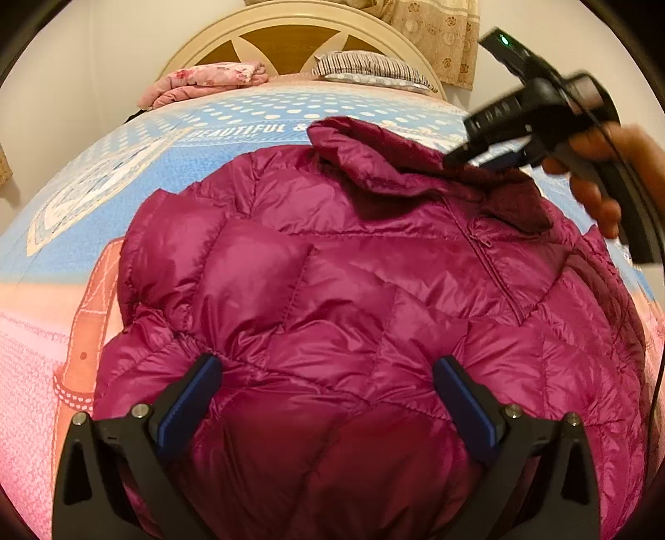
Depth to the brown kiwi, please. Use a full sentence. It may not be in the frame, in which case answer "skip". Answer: skip
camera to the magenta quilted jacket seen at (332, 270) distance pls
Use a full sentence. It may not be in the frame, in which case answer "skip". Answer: In camera coordinates, the magenta quilted jacket seen at (332, 270) has a depth of 115 millimeters.
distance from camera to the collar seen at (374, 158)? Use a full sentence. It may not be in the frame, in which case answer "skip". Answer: The range from the camera to the collar seen at (374, 158) is 156 millimeters.
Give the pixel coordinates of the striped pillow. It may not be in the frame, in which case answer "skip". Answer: (369, 69)
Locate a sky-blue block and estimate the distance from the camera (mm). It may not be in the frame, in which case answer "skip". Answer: skip
